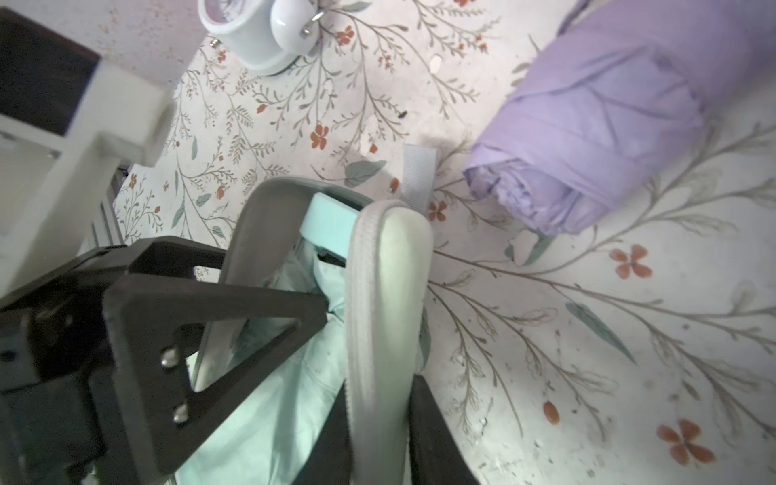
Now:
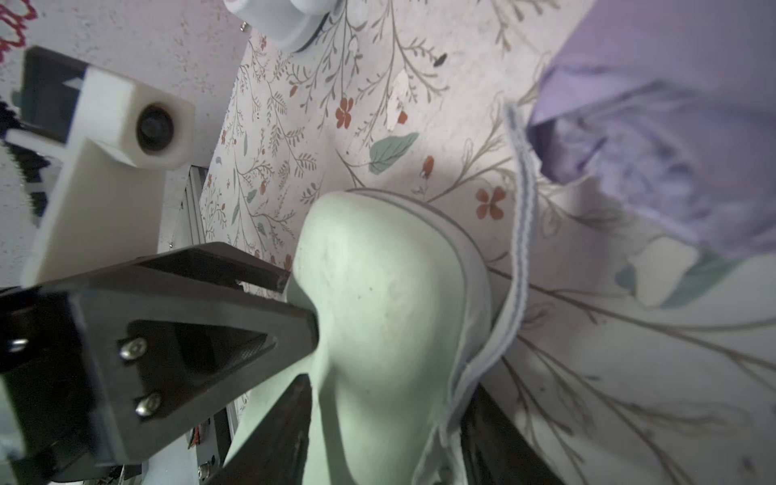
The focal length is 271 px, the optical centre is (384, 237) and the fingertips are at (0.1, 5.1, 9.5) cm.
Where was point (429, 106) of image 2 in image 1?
[394, 144]
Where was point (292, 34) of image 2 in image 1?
[267, 62]
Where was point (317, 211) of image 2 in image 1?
[319, 208]
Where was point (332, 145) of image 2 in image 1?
[307, 161]
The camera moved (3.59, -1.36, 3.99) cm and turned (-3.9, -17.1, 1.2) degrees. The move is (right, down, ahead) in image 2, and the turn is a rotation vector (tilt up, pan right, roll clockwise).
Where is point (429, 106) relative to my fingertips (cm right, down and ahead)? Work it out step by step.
Same point in image 1: (394, 144)
Lens distortion: small
With the camera's turn undone = (394, 144) rotated by (3.9, 17.1, -1.2) degrees = (478, 115)
Shift in x = 478 - 429 = 49 px
Pixels from centre = 478 - 384 = 94 px
Depth = (focal length * move right - pixels from centre * move ahead) / shift = (271 * 3.59 - 94 * 3.99) / 49 = (972.89 - 375.06) / 49 = 597.83 / 49 = 12.2 cm
Right of the camera: about 2.0 cm
Down from the camera: about -5.5 cm
From the fingertips = (right, down, depth) - fingertips = (2.0, -5.5, 12.2) - (0.1, 5.1, 9.5) = (1.9, -10.6, 2.7) cm
Between the fingers? no
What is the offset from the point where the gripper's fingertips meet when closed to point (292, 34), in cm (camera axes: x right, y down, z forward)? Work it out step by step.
Same point in image 1: (267, 62)
Lens distortion: small
With the camera's turn undone = (267, 62) rotated by (3.9, 17.1, -1.2) degrees = (348, 52)
Shift in x = 348 - 292 = 56 px
Pixels from centre = 348 - 384 = -36 px
Depth = (focal length * move right - pixels from centre * move ahead) / shift = (271 * 3.59 - (-36) * 3.99) / 56 = (972.89 - (-143.64)) / 56 = 1116.53 / 56 = 19.9 cm
Right of the camera: about -6.8 cm
Down from the camera: about -13.8 cm
From the fingertips = (right, down, depth) - fingertips = (-6.8, -13.8, 19.9) - (0.1, 5.1, 9.5) = (-6.9, -18.9, 10.4) cm
Between the fingers? no
